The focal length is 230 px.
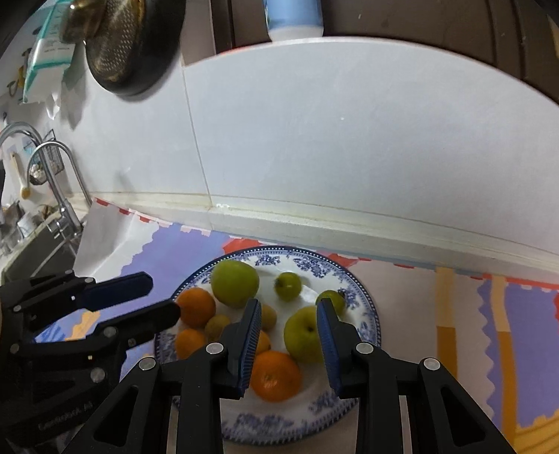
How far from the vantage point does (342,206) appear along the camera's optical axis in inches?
9.95

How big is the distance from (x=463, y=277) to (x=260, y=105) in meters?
0.304

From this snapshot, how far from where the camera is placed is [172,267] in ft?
0.952

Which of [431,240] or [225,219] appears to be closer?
[431,240]

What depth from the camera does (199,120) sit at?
25.1cm

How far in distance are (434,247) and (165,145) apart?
14.89 inches

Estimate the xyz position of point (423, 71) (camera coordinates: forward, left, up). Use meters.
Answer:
(0.136, -0.122, 0.139)

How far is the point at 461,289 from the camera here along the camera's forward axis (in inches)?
7.78

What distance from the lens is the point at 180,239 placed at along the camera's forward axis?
1.092ft

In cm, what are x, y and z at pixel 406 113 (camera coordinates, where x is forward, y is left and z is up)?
(16.7, -11.3, 10.6)

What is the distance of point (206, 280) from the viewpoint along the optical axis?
0.829 ft

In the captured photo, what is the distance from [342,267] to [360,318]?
66 millimetres

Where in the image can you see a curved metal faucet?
(50, 173)

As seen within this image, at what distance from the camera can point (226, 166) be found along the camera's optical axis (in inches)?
10.98

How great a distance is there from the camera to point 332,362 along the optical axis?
7.1 centimetres

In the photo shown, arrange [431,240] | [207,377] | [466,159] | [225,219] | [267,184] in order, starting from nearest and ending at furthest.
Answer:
[207,377]
[466,159]
[431,240]
[267,184]
[225,219]

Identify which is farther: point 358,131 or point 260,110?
point 260,110

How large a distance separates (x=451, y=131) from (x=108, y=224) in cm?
51.2
